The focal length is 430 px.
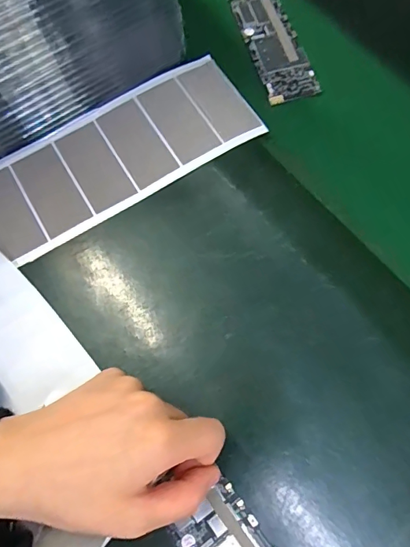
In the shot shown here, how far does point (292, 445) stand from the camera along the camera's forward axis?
253 millimetres

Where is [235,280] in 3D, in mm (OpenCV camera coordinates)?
(20, 5, 287)

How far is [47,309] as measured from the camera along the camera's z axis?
292mm

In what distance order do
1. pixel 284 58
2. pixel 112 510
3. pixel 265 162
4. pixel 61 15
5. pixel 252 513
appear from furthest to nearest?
pixel 284 58 > pixel 265 162 > pixel 61 15 > pixel 252 513 > pixel 112 510

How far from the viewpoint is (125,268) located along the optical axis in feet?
0.985

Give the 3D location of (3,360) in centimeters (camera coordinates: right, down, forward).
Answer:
(-13.2, 5.7, 28.2)

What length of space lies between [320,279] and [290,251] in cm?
2.9

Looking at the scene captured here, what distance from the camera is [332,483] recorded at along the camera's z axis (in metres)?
0.245

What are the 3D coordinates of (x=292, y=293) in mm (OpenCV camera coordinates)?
(59, 13, 285)

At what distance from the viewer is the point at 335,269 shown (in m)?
0.296

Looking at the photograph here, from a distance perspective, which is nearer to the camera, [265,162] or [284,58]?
[265,162]

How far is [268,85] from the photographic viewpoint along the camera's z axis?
35.7 centimetres

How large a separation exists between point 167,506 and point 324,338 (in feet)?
0.450

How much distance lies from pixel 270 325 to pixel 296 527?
0.119 meters

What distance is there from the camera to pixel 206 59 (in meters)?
0.358

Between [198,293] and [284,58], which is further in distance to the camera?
[284,58]

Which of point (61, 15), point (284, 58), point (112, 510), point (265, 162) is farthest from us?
point (284, 58)

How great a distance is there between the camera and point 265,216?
0.307 metres

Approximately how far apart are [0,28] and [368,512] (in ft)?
1.162

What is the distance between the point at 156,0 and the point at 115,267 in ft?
0.597

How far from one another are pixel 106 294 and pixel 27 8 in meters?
0.176

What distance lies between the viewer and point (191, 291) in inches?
11.38

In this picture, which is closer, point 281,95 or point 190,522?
point 190,522
